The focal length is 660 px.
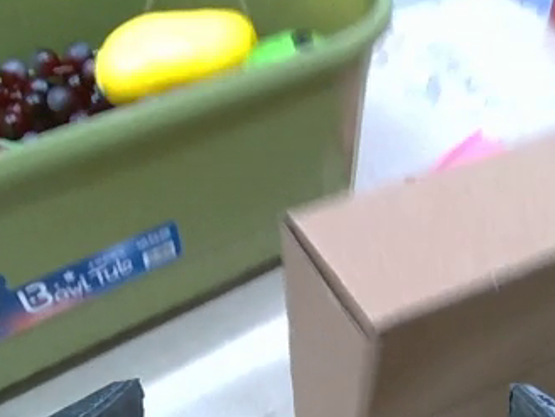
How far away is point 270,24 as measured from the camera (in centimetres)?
51.6

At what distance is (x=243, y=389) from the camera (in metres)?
0.385

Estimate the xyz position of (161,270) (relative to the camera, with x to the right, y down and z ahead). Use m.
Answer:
(-0.064, 0.036, 0.379)

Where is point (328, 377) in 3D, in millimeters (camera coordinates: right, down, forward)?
(19, 62, 238)

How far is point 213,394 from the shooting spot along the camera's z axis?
384 millimetres

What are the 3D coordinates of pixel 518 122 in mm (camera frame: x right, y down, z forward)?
(217, -78, 583)

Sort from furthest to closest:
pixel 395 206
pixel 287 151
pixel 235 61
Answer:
pixel 235 61 → pixel 287 151 → pixel 395 206

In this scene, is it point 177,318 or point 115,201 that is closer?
point 115,201

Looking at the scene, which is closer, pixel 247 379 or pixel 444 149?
pixel 247 379

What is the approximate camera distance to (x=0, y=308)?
329 mm

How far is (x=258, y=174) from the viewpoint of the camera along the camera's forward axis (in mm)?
376

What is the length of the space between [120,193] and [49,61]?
228 mm

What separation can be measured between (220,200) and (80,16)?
0.841ft

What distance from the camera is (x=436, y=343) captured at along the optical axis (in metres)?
0.230

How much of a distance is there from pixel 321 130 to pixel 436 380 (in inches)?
6.40

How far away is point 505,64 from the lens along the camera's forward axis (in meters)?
0.660

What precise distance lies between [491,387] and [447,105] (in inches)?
12.55

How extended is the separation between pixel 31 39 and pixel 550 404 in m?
0.508

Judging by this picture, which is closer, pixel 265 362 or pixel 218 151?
pixel 218 151

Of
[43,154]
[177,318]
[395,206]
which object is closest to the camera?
[395,206]

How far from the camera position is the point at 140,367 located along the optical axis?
1.317 ft

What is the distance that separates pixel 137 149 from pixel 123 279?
83mm

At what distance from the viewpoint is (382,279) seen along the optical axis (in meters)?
0.201
